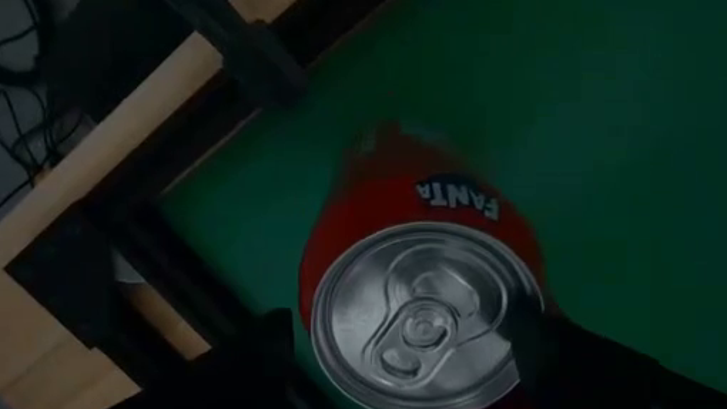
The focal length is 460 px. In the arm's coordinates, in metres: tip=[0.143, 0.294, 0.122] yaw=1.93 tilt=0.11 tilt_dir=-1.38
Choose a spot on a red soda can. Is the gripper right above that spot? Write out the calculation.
Red soda can: at (421, 257)
Going straight down, the gripper lands at: (399, 329)
Offset right in the picture ≈ 0.005 m
Offset up in the picture ≈ 0.018 m
Picture right, in the arm's axes = (cos(yaw), sin(yaw)) = (cos(1.93), sin(1.93)) = (-0.352, 0.936)
Picture up, in the arm's axes = (-sin(yaw), cos(yaw)) = (-0.936, -0.352)
Move = offset right × picture right + offset up × picture up = 0.005 × (-0.352, 0.936) + 0.018 × (-0.936, -0.352) = (-0.019, -0.002) m
Target = tip + move = (0.143, 0.294) + (-0.019, -0.002) = (0.124, 0.292) m
Length of the move = √((-0.019)² + (-0.002)²) = 0.019 m
Lined up (within 0.02 m)? 0.019 < 0.02, so yes
